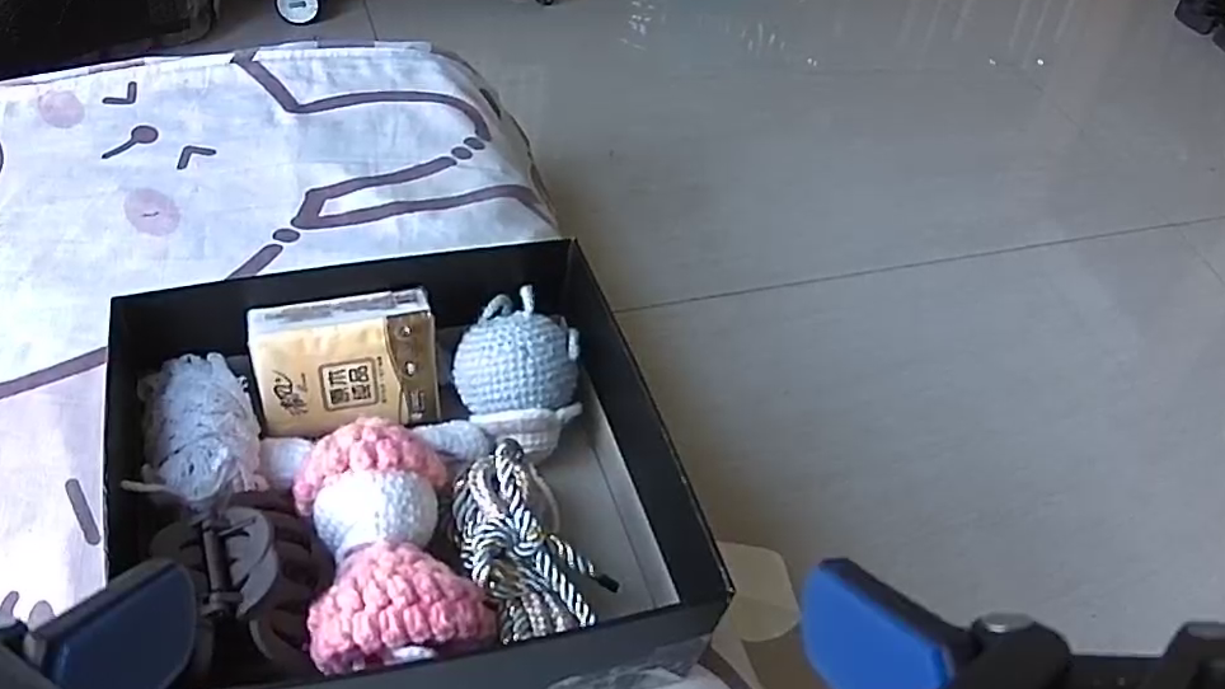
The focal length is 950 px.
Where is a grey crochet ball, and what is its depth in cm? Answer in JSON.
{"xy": [519, 361], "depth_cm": 37.6}
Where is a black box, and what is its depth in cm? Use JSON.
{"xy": [616, 476], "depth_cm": 38.9}
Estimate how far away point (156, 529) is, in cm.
31.9
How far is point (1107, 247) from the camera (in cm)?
83.3
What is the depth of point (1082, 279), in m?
0.80
